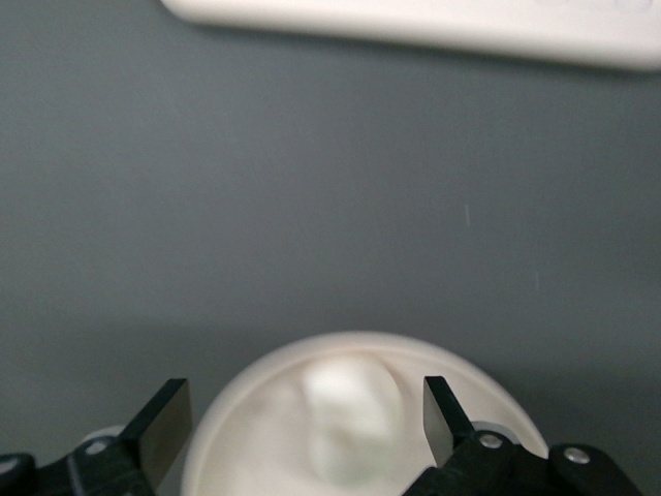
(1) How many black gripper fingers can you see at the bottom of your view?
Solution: Two
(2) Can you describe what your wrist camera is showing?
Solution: A black two-fingered gripper is over a round, pale dish holding a blurry whitish object, on a grey surface with part of another white object at the top.
(3) If I'm looking through this camera, how far away is the small cream-white bun near (351, 419), in millimeters?
Solution: 225 millimeters
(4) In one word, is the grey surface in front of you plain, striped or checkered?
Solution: Plain
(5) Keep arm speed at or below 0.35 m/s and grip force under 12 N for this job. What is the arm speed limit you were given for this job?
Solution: 0.35 m/s
